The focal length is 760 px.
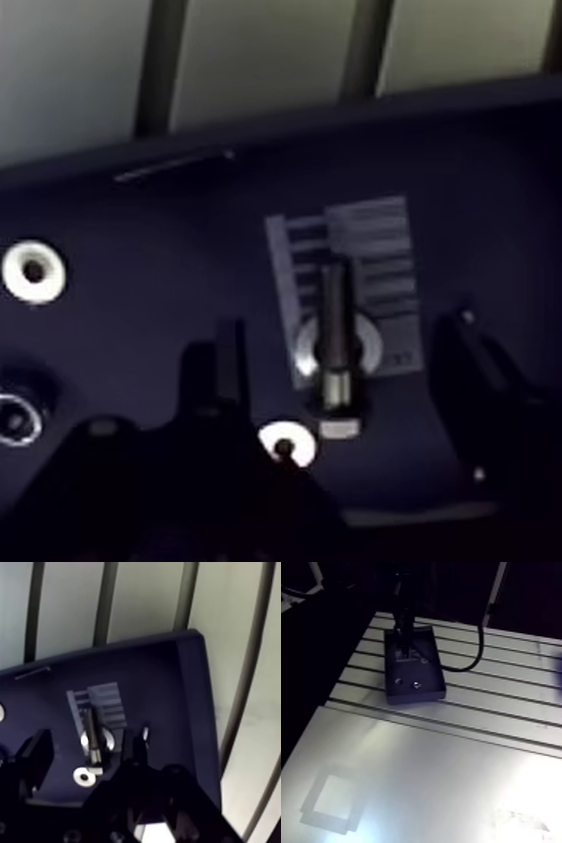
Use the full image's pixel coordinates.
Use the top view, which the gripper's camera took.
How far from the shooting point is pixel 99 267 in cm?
19.5

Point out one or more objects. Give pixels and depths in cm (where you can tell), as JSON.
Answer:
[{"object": "nut", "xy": [10, 416], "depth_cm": 20.7}, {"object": "dark tray", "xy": [503, 186], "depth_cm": 18.8}, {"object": "small washer", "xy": [283, 445]}]

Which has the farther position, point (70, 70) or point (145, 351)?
point (145, 351)

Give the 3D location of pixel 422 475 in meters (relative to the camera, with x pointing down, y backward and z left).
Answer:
(0.058, -0.221, -0.043)

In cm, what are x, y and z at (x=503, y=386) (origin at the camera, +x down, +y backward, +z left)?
(2.1, -14.5, -4.4)

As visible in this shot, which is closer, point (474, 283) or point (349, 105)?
point (349, 105)

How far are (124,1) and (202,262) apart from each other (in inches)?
2.74

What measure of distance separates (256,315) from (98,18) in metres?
0.087

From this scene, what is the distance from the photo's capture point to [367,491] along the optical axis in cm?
22.3

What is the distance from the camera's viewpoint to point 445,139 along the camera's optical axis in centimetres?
18.3

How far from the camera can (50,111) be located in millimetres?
186

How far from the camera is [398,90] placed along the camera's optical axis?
185mm

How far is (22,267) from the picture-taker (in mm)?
194

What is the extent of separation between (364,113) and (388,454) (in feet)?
0.335

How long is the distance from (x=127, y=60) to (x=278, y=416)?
0.345 feet

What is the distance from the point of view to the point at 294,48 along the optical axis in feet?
0.595

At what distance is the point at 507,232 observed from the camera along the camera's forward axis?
19.3 cm

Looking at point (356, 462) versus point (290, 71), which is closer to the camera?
point (290, 71)
